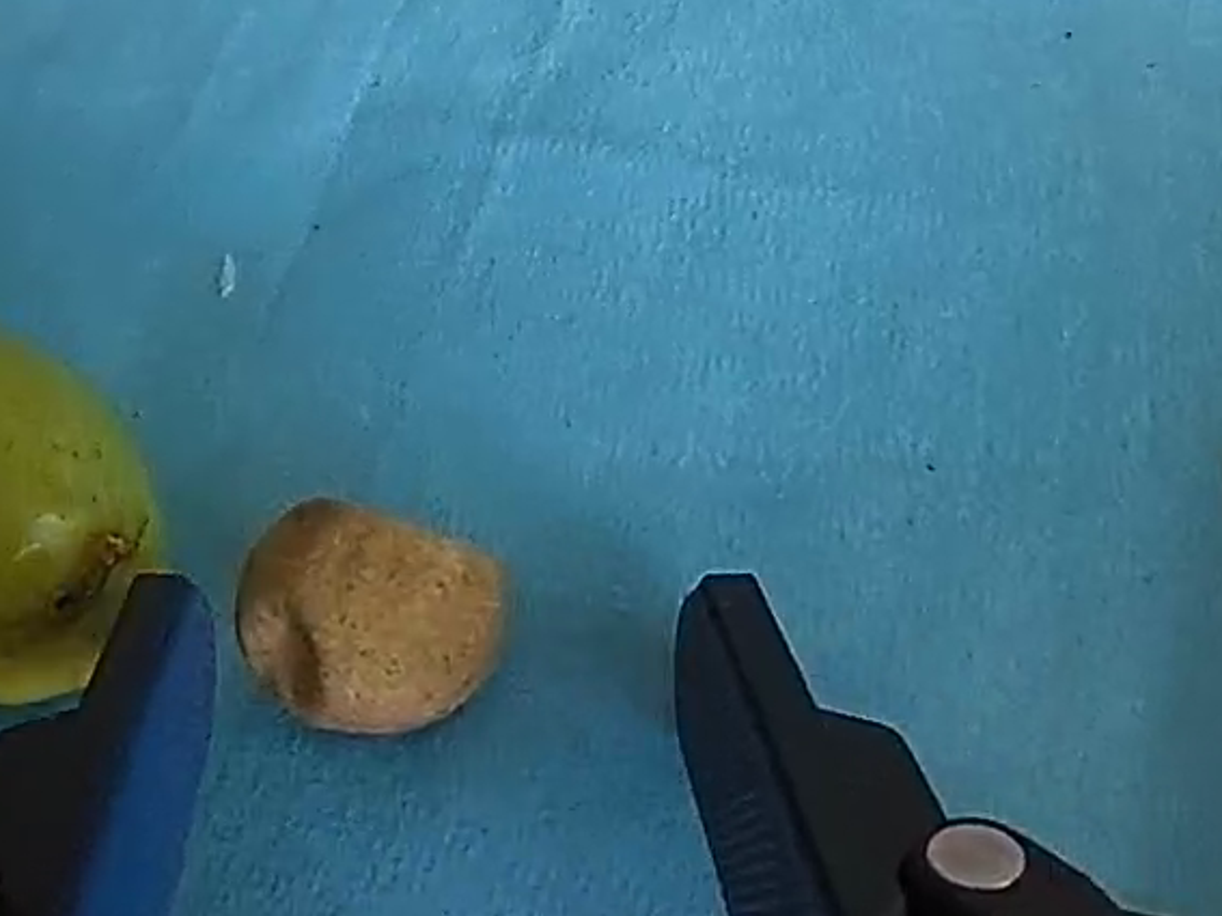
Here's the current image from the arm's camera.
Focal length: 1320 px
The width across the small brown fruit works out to 26 mm.
